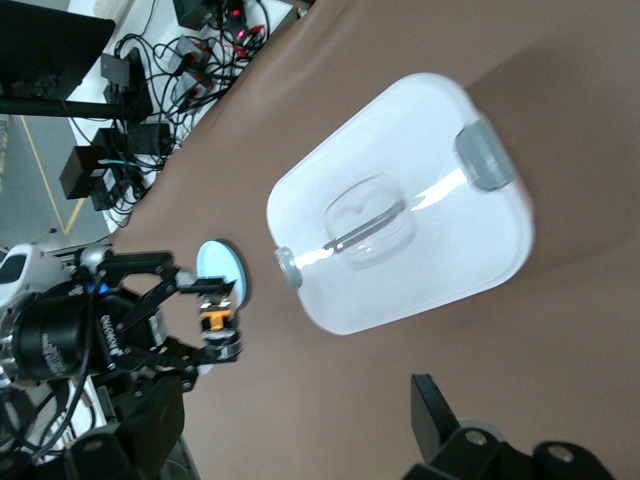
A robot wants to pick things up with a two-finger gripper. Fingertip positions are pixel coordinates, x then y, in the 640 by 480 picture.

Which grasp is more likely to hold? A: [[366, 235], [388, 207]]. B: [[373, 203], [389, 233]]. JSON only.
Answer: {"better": "B", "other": "slips"}

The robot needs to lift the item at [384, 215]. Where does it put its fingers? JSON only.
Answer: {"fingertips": [[369, 211], [380, 233]]}

